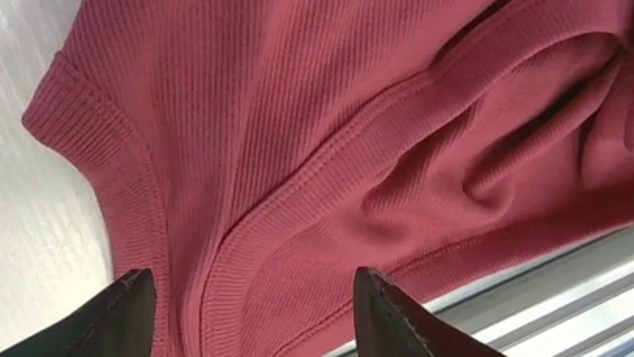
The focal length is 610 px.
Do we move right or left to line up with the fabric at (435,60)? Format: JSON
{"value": "right"}

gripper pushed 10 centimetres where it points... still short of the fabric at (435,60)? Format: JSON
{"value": false}

